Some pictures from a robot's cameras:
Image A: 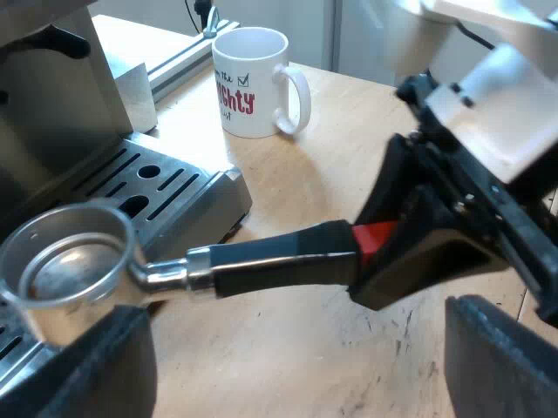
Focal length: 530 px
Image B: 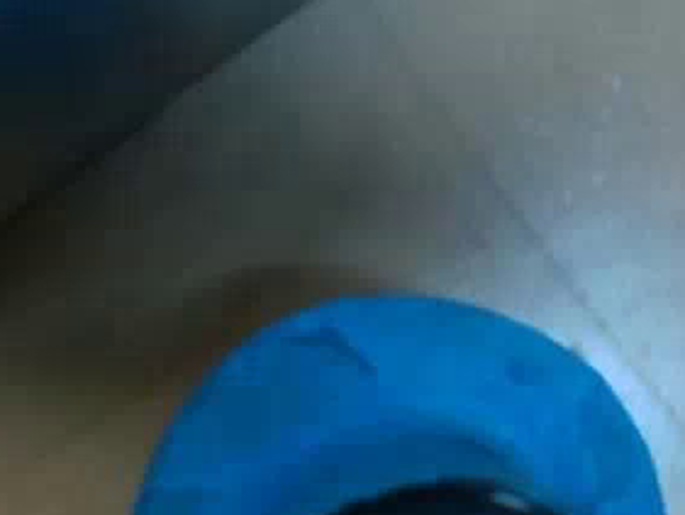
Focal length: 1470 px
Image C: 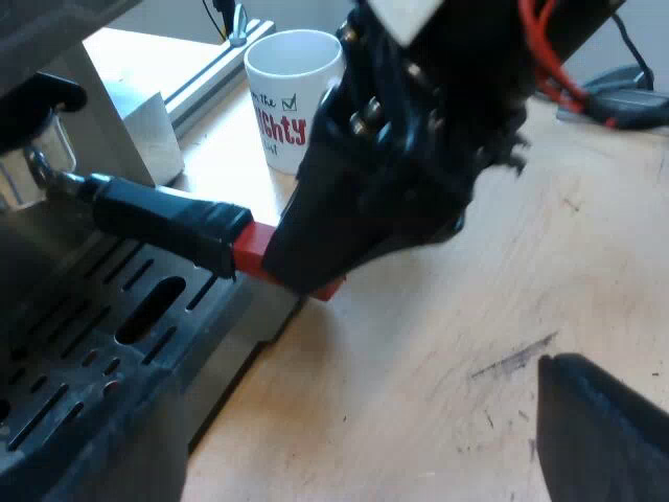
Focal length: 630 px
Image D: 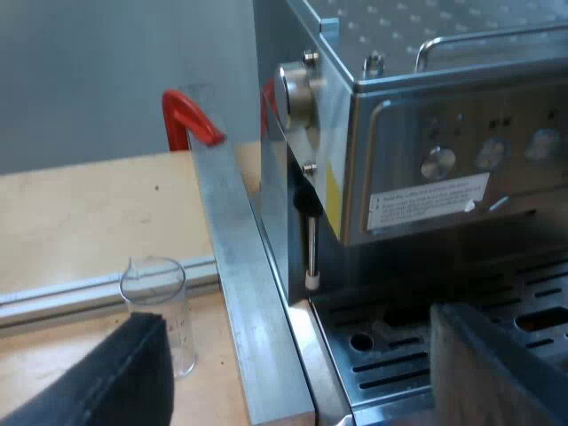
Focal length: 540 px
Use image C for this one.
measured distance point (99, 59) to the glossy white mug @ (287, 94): 36.6cm
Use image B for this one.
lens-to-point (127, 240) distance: 17.0cm
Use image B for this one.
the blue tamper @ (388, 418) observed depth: 12.3cm
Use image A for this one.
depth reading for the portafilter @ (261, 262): 24.7cm
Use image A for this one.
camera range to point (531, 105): 19.7cm
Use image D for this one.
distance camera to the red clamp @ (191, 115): 72.8cm
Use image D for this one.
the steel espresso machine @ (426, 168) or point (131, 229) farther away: Point (131, 229)
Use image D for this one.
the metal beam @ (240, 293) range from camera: 51.3cm
